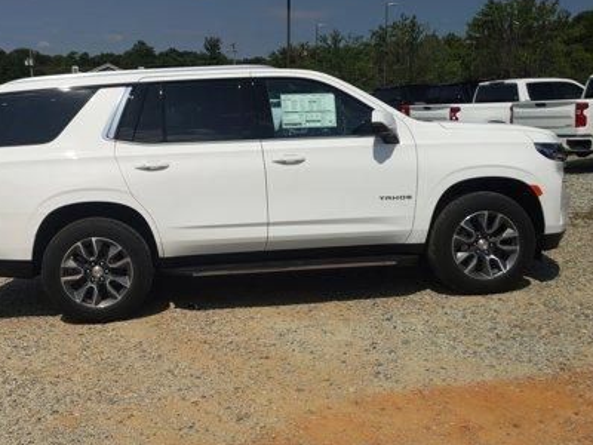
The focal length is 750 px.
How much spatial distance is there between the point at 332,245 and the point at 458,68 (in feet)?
117

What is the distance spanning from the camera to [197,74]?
581 centimetres

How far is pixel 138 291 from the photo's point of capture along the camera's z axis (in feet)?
18.4

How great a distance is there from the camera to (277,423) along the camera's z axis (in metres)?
3.92

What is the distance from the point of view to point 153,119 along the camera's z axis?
18.6ft

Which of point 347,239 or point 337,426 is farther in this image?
point 347,239

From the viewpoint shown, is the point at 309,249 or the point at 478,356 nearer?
the point at 478,356

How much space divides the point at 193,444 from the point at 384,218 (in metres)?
2.73

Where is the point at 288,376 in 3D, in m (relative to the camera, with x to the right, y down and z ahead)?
(-0.05, 0.94, 4.56)

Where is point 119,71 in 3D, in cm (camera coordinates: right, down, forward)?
(-141, -120, 588)

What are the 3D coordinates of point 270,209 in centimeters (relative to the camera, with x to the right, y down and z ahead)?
(-20, -10, 569)

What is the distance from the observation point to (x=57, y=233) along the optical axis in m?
5.56

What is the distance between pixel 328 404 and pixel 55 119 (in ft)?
9.96

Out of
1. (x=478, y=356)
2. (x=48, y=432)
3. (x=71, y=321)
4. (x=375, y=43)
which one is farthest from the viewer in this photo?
(x=375, y=43)

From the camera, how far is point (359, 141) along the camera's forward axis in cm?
584

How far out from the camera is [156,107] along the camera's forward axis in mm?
5691

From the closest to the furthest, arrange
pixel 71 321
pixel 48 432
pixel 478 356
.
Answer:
pixel 48 432 < pixel 478 356 < pixel 71 321

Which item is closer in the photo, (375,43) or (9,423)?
(9,423)

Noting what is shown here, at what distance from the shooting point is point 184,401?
4.23m

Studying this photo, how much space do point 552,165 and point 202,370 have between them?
10.9ft

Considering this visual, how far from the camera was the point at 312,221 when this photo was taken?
576 centimetres

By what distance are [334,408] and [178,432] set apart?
852 mm

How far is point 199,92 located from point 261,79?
19.9 inches
